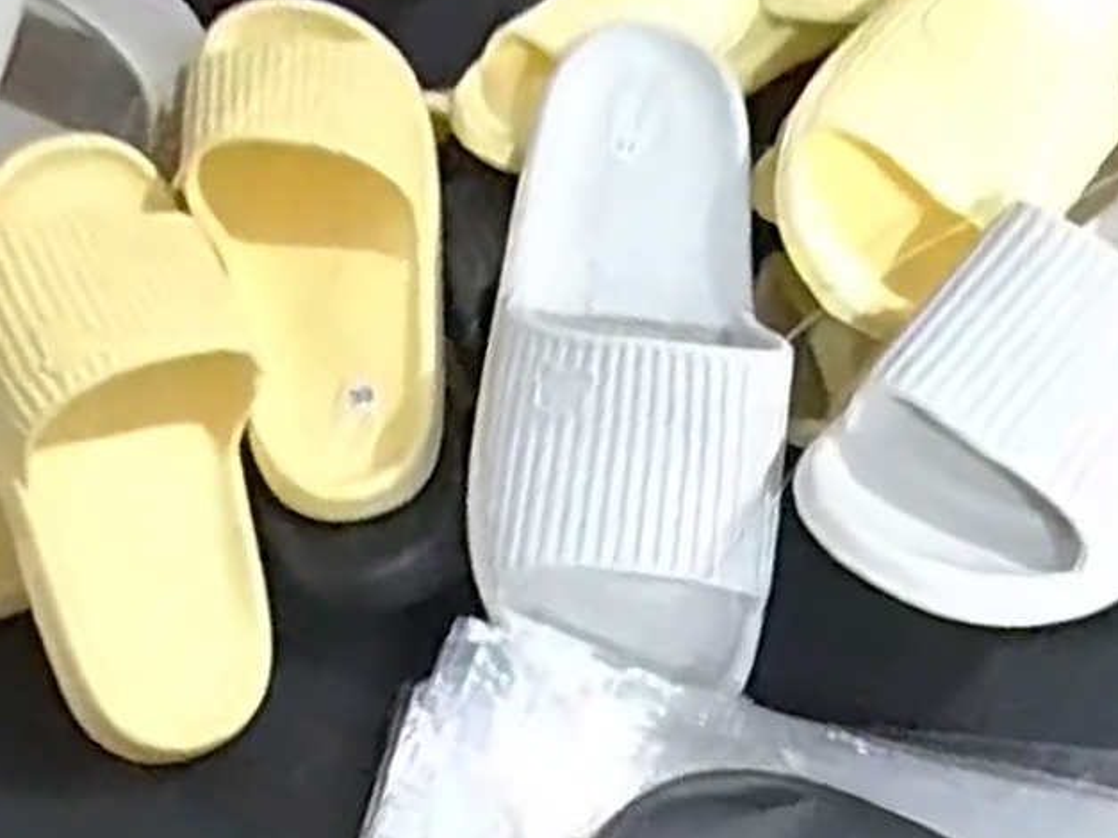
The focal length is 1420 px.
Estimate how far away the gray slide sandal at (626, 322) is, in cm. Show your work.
Edges: (680, 39), (606, 653)
Physical size ~ 23.4 cm
Size in pixels = sqrt((680 - 606)**2 + (653 - 39)**2) = 618 px
Depth = focal length * physical size / size in pixels = 1420 * 23.4 / 618 = 53.8 cm
